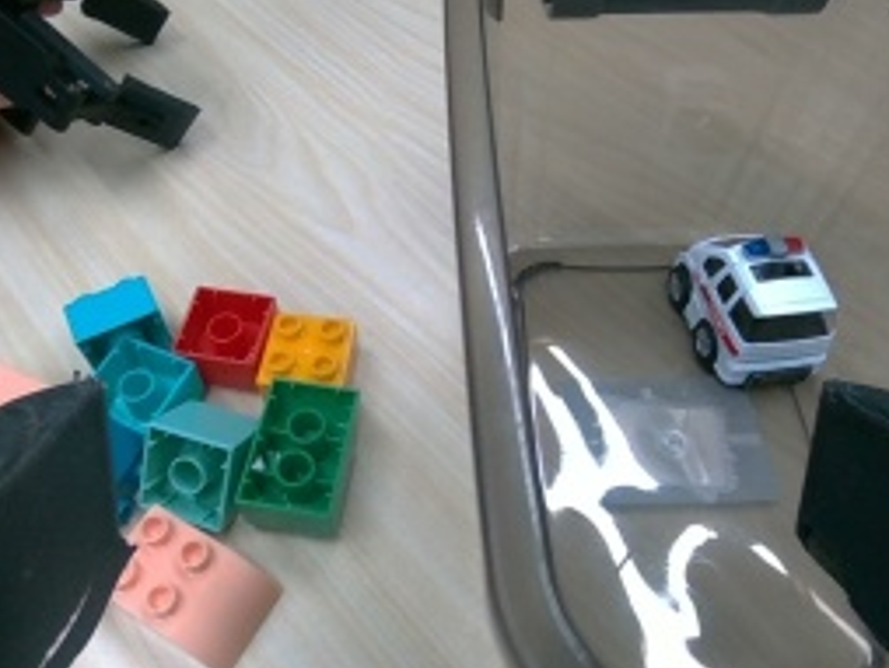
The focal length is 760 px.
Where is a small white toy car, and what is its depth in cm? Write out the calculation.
Pixel: (750, 295)
Edges: (677, 309), (834, 309)
Apparent size = 834 - 677 = 157 px
Real size ≈ 5.7 cm
Depth = focal length × real size / apparent size = 760 × 5.7 / 157 = 27.6 cm
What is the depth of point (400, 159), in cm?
36.1
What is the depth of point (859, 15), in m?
0.245
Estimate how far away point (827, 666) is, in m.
0.232
